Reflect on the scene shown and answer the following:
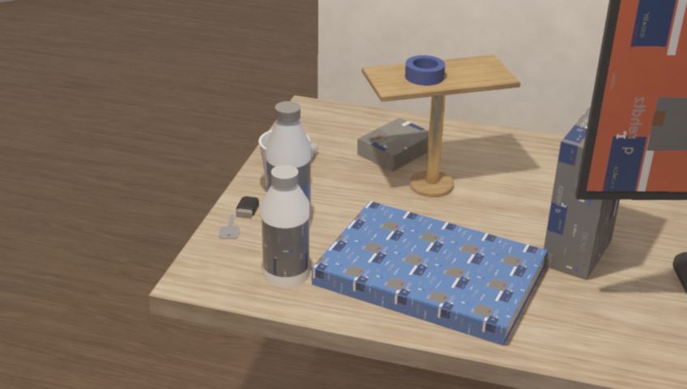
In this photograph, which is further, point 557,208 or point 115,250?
point 115,250

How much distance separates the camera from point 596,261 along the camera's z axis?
3.824 feet

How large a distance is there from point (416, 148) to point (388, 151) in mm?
48

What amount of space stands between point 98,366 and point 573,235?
118.7 centimetres

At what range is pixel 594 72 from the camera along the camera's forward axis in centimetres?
156.2

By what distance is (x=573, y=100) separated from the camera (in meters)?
1.596

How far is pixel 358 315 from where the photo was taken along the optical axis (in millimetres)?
1082

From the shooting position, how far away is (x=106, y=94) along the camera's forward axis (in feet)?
9.877

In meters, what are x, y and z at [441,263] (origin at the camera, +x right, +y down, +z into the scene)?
(0.115, 0.081, 1.125)

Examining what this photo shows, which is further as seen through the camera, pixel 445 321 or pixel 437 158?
pixel 437 158

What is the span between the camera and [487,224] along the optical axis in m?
1.242

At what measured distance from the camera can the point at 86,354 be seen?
78.93 inches

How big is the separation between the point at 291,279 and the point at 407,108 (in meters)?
0.646

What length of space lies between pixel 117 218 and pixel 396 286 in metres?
1.484

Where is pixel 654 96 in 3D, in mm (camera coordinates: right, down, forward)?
(312, -99, 968)

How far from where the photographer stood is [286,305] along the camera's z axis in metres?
1.094

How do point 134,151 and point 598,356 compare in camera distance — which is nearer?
point 598,356
